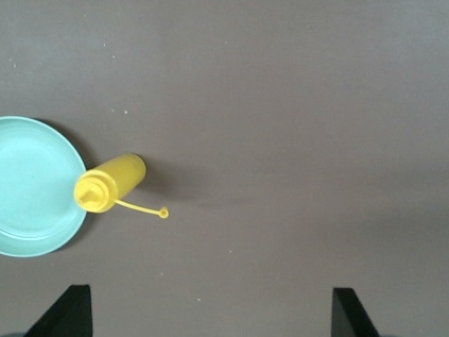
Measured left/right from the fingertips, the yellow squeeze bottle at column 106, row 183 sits 5.2 inches to the left.
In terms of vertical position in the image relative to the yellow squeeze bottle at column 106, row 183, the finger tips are further down.
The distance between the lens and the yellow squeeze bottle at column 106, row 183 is 17.2 inches.
